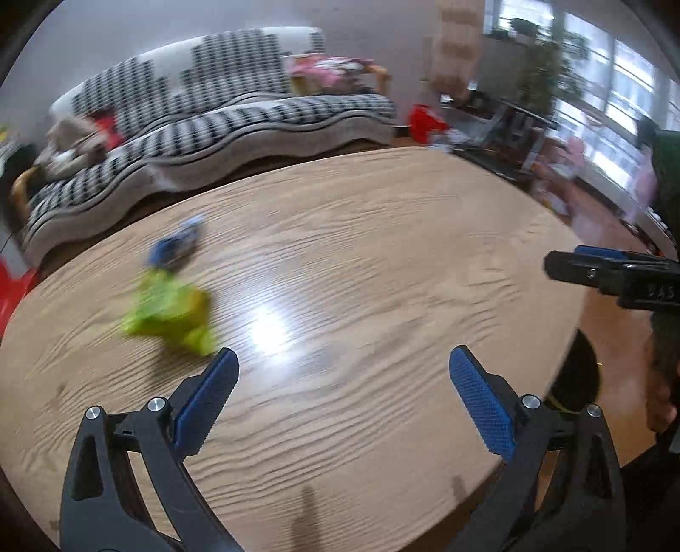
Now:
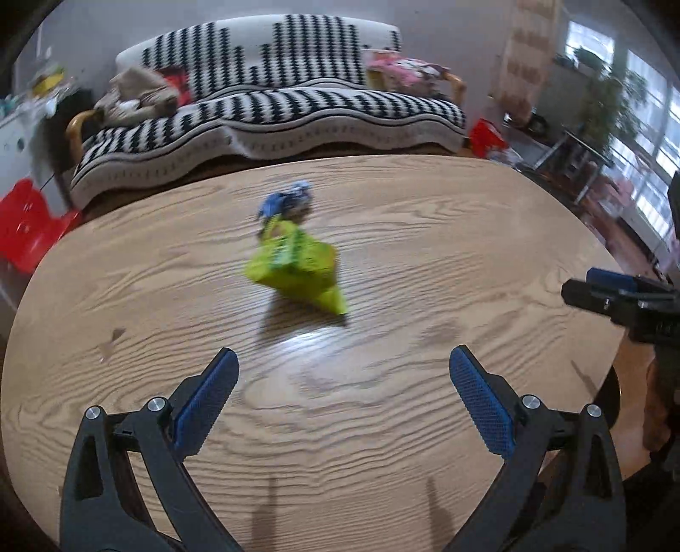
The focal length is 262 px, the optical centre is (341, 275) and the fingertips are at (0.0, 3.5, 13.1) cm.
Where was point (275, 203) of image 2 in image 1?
[156, 249]
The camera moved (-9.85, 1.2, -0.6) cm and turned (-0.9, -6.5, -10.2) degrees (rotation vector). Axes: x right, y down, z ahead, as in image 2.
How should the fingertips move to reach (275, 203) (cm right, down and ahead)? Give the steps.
Match in image 1: (156, 249)
Lens distortion: too large to triangulate
Depth by eye ≈ 27.4 cm
Right of the camera ≈ -7.2 cm
Down from the camera ≈ -7.9 cm
From the fingertips = (right, down, depth) − fingertips = (-7.2, -7.9, 27.4) − (0.0, 3.5, 13.1) = (-7.2, -11.4, 14.3) cm
Would the fingertips close on that exact spot? no
